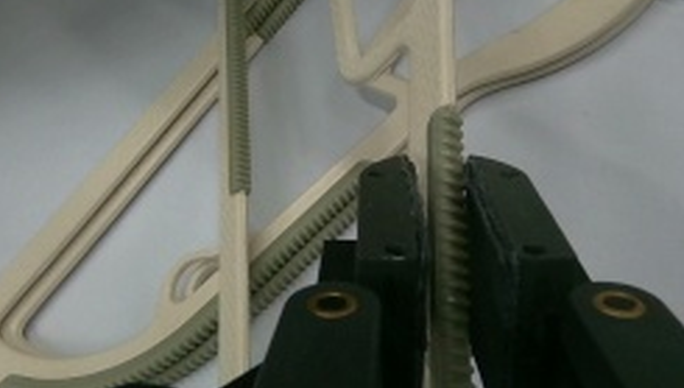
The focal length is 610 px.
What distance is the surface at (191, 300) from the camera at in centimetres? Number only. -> 17.7
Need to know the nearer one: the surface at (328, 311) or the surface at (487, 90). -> surface at (328, 311)
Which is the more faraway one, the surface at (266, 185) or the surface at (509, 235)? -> surface at (266, 185)
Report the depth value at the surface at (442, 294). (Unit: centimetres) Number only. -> 9.0
